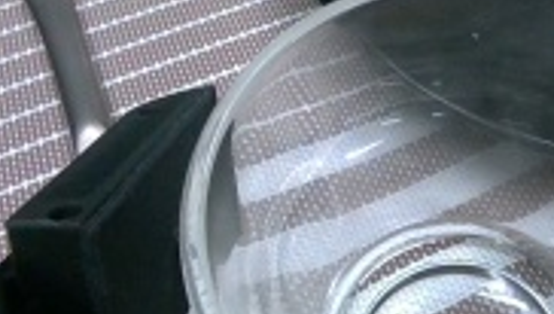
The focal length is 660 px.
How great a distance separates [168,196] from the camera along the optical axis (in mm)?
86

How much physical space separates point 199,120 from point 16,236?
2.9cm

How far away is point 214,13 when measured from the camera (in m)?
0.222

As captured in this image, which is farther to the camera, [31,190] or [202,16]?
[202,16]

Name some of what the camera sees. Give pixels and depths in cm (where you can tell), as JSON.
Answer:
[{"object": "knife", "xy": [50, 19], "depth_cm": 22.6}, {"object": "clear glass tumbler", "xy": [488, 248]}]

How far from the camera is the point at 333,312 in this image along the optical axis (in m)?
0.136

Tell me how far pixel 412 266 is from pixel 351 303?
1.6cm

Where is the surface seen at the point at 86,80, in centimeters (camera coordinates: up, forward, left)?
(2.3, 20.8, 5.5)

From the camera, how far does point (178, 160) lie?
8.8cm

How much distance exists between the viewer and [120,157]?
0.083m

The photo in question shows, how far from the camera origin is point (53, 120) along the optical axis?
0.210 metres

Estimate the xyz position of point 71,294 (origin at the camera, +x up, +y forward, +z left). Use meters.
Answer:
(-0.014, 0.073, 0.020)

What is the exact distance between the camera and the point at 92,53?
22.2cm

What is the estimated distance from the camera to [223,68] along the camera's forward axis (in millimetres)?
209

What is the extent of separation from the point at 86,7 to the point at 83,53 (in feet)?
0.088

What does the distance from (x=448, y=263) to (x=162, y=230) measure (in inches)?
3.10
